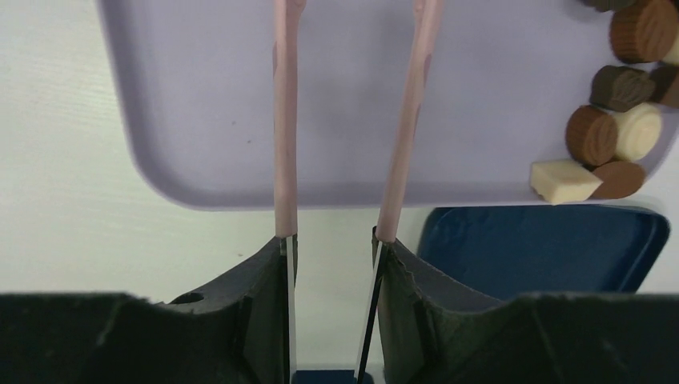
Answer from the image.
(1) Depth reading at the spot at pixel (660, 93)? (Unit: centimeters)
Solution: ~18.6 centimetres
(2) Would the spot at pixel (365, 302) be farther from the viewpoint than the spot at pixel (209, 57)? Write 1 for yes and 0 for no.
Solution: 1
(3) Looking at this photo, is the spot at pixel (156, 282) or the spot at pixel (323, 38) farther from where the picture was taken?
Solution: the spot at pixel (156, 282)
